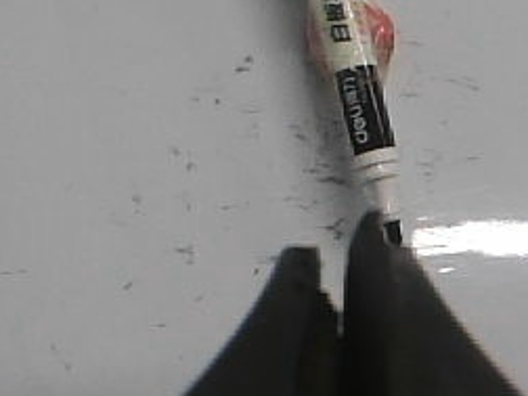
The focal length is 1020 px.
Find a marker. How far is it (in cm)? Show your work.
Position in the image: (346, 26)
Endpoints: (315, 55), (390, 29)
Span in pixels = sqrt((390 - 315)**2 + (55 - 29)**2) = 79 px
Physical span ~ 2.8 cm
Depth = focal length * physical span / span in pixels = 1020 * 2.8 / 79 = 36.2 cm
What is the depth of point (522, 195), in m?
0.346
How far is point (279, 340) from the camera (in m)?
0.100
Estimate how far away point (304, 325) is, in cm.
10.5
